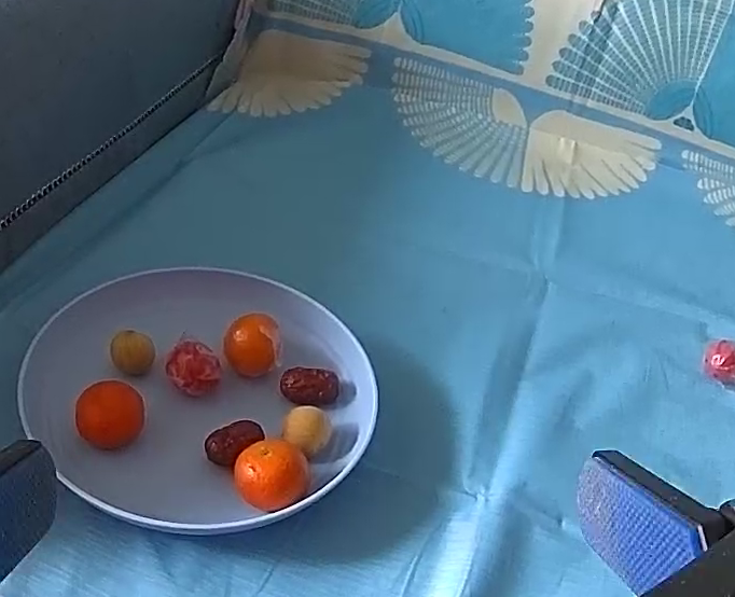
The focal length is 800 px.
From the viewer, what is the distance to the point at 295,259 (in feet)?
1.887

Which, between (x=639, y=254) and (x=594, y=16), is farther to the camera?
(x=594, y=16)

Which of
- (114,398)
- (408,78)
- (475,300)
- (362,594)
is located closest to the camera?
(362,594)

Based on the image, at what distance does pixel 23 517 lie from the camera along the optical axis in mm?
110

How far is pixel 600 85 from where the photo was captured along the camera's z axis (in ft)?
2.481

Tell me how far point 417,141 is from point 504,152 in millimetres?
81

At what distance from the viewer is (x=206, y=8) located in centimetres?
71.0

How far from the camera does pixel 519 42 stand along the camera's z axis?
759 mm

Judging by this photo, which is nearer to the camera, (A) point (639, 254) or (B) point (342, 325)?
(B) point (342, 325)

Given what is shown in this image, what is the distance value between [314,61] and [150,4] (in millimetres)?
201

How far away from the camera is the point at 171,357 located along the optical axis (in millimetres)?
451

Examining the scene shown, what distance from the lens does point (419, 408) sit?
48.2 centimetres

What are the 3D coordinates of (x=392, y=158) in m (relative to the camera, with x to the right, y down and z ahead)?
(0.022, -0.122, 0.698)

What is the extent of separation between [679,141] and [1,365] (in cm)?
64.5

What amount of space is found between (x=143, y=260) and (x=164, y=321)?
0.233 ft

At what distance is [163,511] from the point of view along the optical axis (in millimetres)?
390

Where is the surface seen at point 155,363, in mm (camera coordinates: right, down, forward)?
(-125, 39, 468)

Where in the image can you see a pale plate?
(68, 447)
